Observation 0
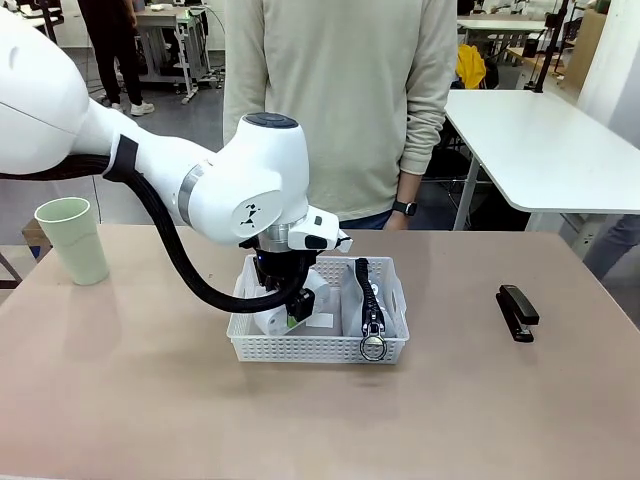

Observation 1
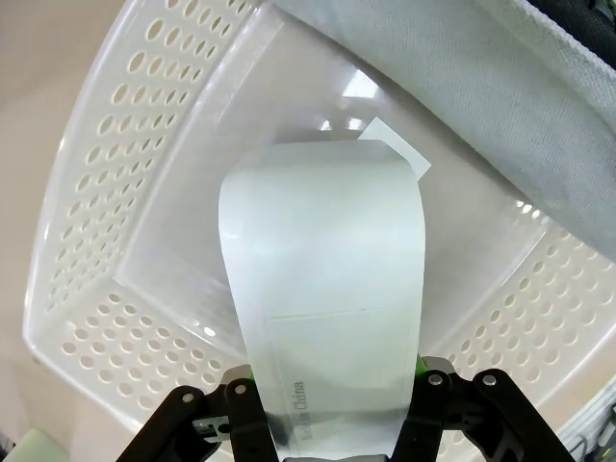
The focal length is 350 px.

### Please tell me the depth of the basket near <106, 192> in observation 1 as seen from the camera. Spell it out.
Fourteen centimetres

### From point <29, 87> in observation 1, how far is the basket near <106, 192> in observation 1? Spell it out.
Twelve centimetres

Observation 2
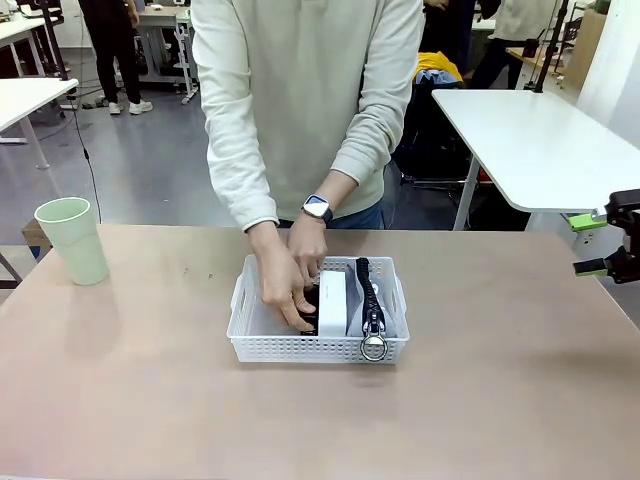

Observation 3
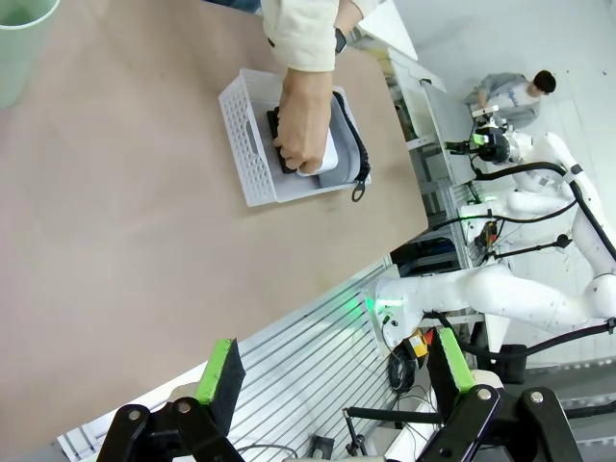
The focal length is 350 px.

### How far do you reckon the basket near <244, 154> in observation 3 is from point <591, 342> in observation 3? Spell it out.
Three hundred ninety-four centimetres

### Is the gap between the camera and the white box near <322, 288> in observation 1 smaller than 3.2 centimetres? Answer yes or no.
No

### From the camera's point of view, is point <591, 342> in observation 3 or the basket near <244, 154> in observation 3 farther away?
Point <591, 342> in observation 3

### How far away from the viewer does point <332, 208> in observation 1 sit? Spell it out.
Seven centimetres

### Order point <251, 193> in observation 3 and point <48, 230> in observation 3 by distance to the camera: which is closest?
Point <48, 230> in observation 3

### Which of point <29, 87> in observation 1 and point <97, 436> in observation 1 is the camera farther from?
Point <97, 436> in observation 1

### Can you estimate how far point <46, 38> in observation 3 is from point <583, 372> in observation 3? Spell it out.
Four hundred twenty-nine centimetres

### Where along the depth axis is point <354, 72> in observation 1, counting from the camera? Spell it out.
Fifteen centimetres

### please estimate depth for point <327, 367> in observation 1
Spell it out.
Nine centimetres

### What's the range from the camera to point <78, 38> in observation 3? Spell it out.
Thirty-five centimetres

